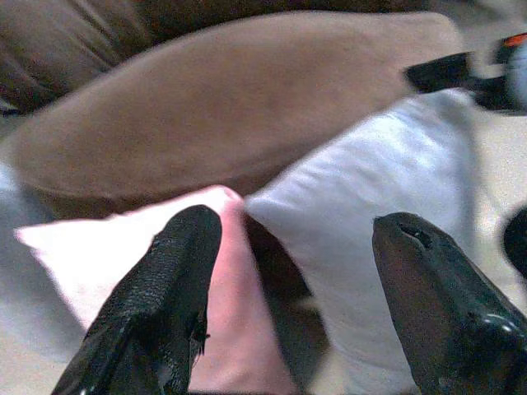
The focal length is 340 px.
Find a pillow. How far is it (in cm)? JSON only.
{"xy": [227, 102], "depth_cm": 41.0}
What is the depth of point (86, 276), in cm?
35.3
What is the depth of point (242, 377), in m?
0.389
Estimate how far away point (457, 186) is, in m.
0.311
